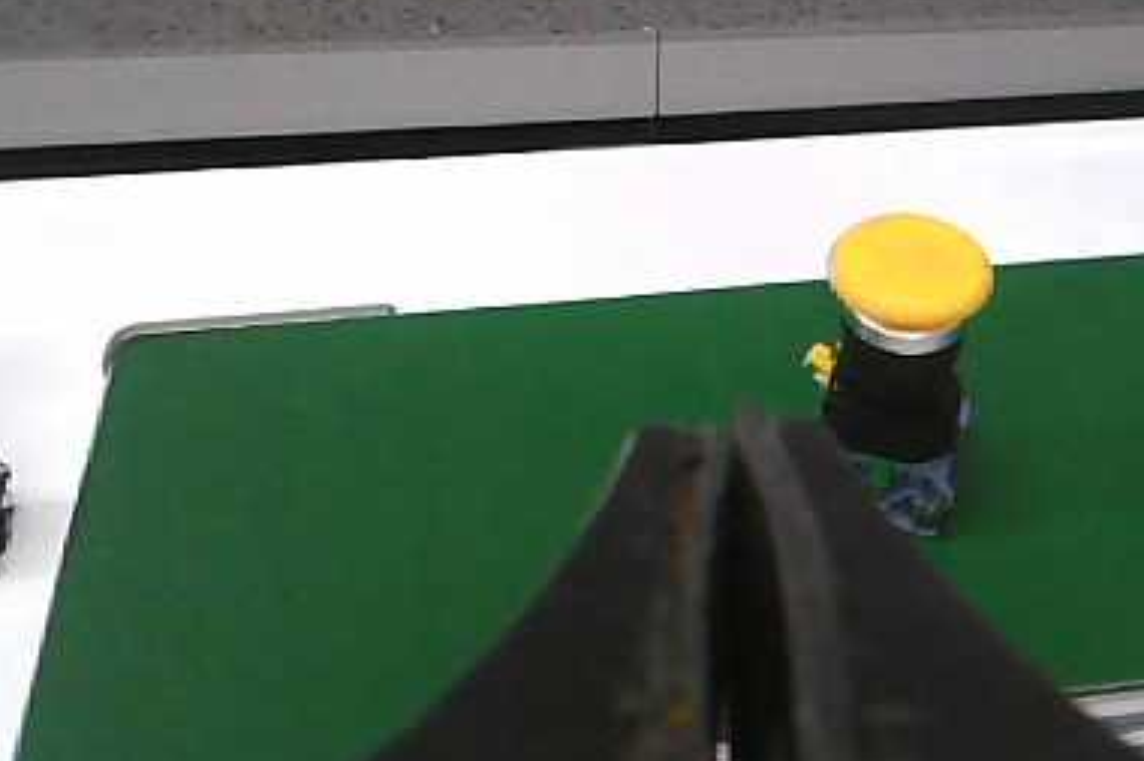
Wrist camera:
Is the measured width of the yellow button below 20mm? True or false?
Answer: False
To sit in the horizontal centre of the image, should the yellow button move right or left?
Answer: Left
